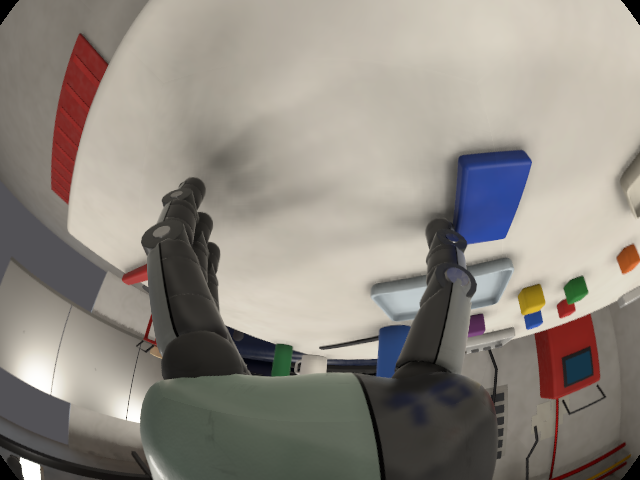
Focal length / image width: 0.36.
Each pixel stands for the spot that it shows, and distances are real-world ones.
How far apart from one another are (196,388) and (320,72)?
107 millimetres

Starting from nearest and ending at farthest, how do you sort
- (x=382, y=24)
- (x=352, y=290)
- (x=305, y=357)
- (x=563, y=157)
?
1. (x=382, y=24)
2. (x=563, y=157)
3. (x=352, y=290)
4. (x=305, y=357)

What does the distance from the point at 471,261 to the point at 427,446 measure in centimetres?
20.0

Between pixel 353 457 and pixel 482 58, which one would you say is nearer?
pixel 353 457

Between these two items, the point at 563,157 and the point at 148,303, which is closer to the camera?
the point at 563,157

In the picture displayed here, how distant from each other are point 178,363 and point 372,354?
751mm

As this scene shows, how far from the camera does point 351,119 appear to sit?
9.5 centimetres

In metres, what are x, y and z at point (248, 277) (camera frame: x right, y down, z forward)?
(-0.080, 0.042, 0.249)

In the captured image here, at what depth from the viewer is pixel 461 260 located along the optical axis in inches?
3.88

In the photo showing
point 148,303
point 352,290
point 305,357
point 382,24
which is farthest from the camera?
point 148,303

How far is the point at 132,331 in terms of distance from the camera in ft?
11.347

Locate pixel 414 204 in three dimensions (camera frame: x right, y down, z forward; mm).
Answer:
(58, -22, 134)

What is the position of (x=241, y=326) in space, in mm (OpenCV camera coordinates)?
(-183, 201, 494)

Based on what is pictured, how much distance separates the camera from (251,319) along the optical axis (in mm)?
417

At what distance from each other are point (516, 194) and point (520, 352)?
466.2cm

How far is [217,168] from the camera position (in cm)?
12.5

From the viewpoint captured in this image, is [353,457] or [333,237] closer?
[353,457]

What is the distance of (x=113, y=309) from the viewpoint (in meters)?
3.213

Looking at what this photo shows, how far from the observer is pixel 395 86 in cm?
7.9

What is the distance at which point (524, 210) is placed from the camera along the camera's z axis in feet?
0.394

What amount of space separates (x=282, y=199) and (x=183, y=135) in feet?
0.239

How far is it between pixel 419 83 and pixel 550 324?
815 millimetres

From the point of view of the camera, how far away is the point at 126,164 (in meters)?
0.121
